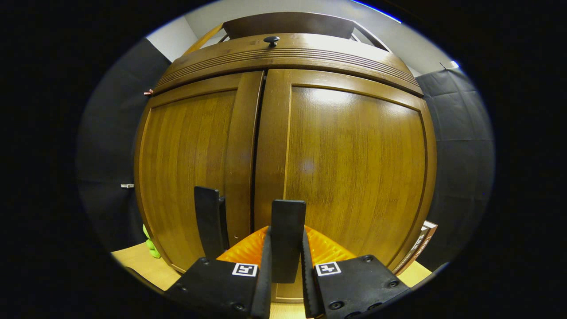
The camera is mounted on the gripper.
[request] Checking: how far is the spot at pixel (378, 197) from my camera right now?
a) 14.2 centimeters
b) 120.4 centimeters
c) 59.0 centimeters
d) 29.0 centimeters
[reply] a) 14.2 centimeters
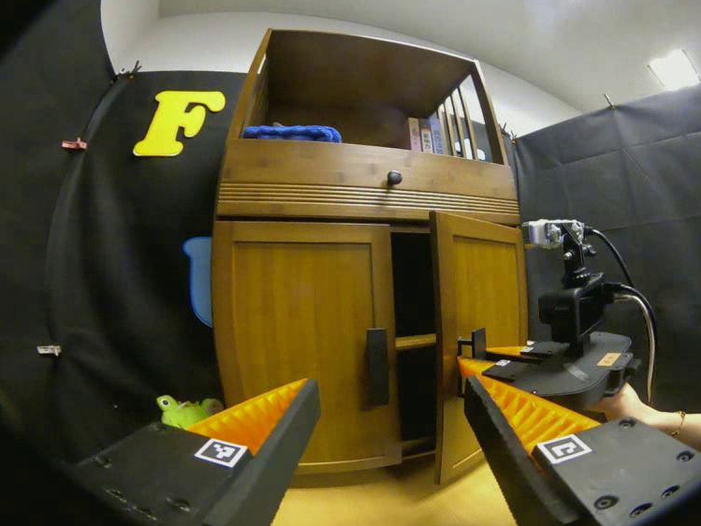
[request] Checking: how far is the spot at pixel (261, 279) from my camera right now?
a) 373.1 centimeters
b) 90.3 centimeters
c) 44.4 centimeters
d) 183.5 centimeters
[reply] c) 44.4 centimeters
